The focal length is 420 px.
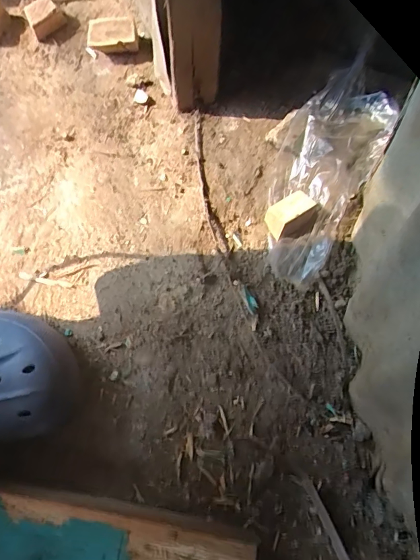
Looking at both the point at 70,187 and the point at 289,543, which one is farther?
the point at 70,187

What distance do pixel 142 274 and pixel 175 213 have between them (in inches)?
2.88

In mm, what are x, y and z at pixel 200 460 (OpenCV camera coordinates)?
(-8, 155, 361)

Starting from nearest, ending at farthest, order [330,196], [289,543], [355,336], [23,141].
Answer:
[289,543] < [355,336] < [330,196] < [23,141]

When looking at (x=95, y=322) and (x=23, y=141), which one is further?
(x=23, y=141)

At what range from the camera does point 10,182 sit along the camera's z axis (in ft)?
1.50

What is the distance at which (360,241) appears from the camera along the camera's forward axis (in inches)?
15.34

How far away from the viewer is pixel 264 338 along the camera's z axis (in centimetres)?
39.6

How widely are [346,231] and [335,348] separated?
12.1 centimetres

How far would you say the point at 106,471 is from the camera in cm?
35.8

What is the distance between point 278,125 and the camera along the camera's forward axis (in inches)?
17.48

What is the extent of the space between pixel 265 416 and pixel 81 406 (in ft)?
0.54

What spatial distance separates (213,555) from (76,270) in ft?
0.90

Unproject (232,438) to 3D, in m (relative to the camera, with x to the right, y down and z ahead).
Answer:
(0.020, 0.138, 0.367)

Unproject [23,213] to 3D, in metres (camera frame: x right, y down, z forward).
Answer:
(-0.195, -0.070, 0.441)

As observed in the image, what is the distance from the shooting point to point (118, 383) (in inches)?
14.98

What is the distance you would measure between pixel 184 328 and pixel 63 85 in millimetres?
326

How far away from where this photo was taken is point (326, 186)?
42.9 centimetres

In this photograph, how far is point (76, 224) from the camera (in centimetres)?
43.0

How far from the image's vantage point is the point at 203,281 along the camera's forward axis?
1.353 ft

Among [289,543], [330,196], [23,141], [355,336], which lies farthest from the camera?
[23,141]

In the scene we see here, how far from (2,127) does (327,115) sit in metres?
0.36

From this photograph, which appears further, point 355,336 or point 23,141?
point 23,141
